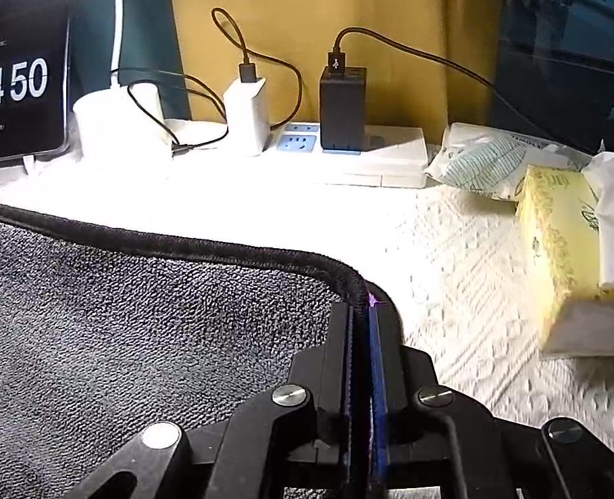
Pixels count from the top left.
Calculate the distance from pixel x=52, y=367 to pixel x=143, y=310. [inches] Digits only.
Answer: 1.9
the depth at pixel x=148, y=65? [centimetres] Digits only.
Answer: 42.1
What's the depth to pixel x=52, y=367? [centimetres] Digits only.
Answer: 14.1
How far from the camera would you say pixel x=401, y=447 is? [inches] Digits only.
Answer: 2.7
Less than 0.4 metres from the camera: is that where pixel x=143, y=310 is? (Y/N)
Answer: Y.
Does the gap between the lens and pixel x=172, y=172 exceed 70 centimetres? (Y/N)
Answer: N.
